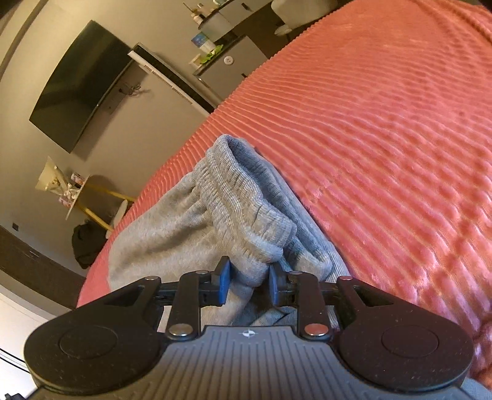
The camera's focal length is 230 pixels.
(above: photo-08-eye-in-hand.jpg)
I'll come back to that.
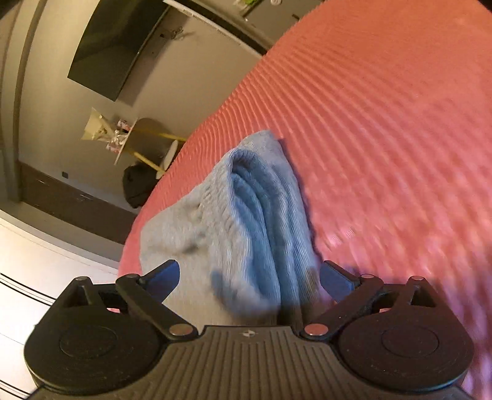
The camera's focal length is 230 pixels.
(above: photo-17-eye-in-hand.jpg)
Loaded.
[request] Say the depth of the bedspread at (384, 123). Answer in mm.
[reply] 169
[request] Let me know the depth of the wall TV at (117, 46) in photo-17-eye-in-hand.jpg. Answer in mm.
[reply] 1186
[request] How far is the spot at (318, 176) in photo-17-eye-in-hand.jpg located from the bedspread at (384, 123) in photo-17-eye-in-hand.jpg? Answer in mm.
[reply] 82
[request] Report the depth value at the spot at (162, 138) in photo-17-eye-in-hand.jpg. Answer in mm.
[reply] 1997
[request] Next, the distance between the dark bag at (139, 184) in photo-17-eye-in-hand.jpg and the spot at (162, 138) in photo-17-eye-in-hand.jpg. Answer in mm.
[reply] 512
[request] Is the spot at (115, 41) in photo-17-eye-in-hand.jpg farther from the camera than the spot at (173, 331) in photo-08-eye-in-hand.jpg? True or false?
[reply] true
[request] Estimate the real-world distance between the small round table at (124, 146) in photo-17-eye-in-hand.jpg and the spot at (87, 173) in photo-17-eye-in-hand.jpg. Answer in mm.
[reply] 999
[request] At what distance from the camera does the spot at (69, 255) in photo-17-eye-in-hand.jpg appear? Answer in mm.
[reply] 1806
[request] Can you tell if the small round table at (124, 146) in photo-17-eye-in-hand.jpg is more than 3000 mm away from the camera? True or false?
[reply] false
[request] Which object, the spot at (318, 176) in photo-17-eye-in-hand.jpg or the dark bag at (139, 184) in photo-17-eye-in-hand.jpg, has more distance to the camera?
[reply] dark bag at (139, 184) in photo-17-eye-in-hand.jpg
